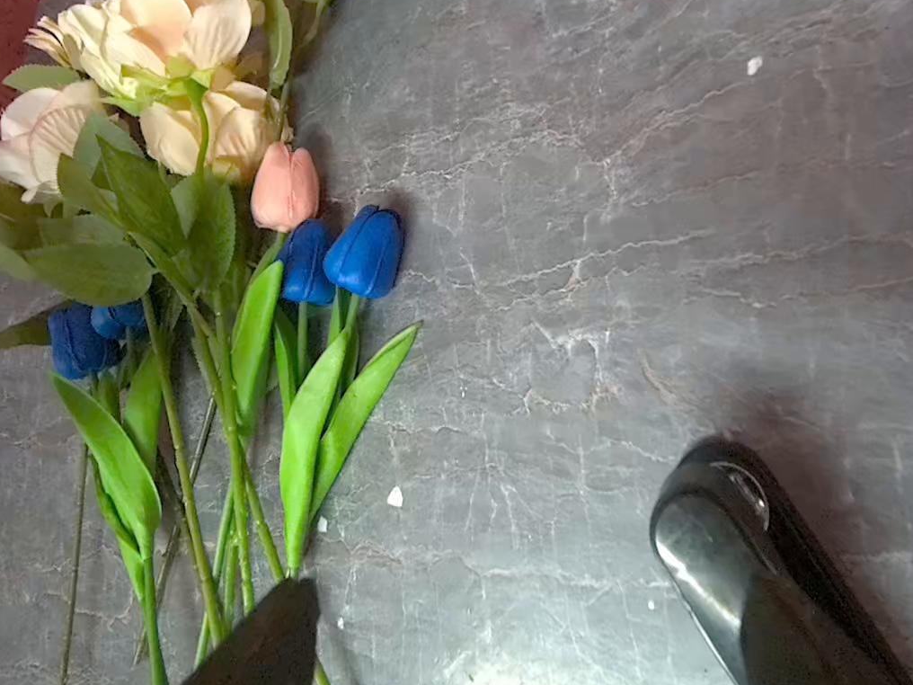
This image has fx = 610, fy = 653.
The approach-axis offset between the TCP and the blue tulip located at column 361, row 262 is 200mm.
The straight-line distance between the gripper tips and the pink tulip located at column 283, row 195 is 279mm.
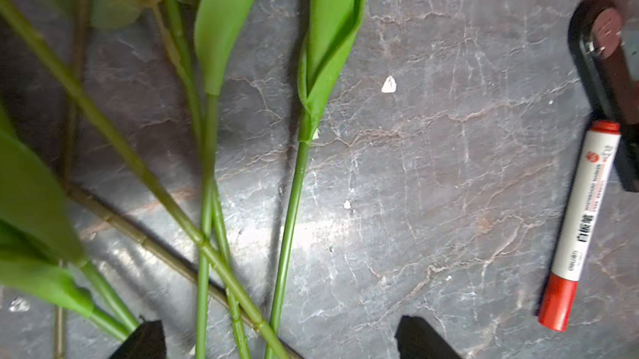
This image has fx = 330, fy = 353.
The approach-axis offset between the TCP and the stem located at column 303, row 144 is 76mm.
